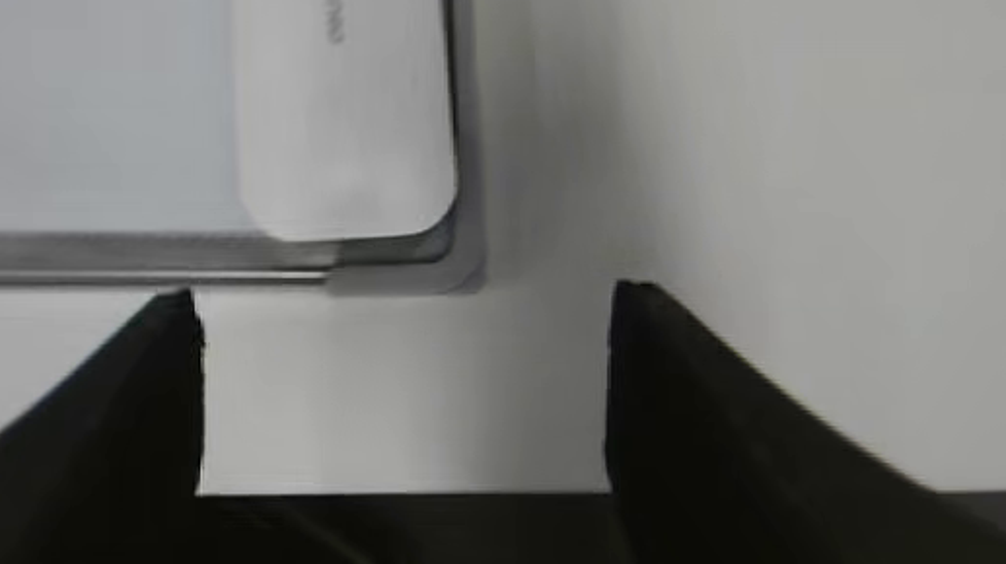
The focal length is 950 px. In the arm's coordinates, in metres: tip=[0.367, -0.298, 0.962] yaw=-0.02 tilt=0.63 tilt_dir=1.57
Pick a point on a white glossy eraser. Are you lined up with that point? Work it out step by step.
White glossy eraser: pixel (339, 32)
Where the gripper would land if it went straight down: (399, 348)
Error right in the picture ~ -0.017 m
Error up in the picture ~ 0.092 m
Picture right, in the arm's axes = (cos(yaw), sin(yaw)) = (cos(-0.02), sin(-0.02)) = (1.000, -0.020)
Picture up, in the arm's axes = (-sin(yaw), cos(yaw)) = (0.020, 1.000)
Move = error right * picture right + error up * picture up = -0.017 * (1.000, -0.020) + 0.092 * (0.020, 1.000) = (-0.015, 0.092) m
Goal = tip + move = (0.367, -0.298) + (-0.015, 0.092) = (0.352, -0.206) m
Distance to move = sqrt((-0.015)**2 + 0.092**2) = 0.093 m
Lined up (within 0.02 m)? 0.093 >= 0.02, so no
